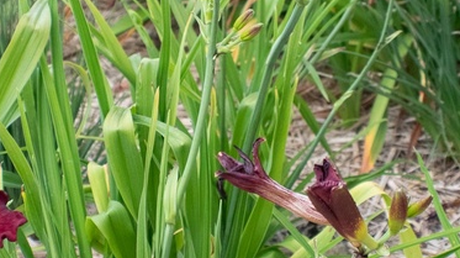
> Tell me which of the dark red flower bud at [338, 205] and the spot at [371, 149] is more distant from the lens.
spot at [371, 149]
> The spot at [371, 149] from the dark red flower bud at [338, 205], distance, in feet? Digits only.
2.6
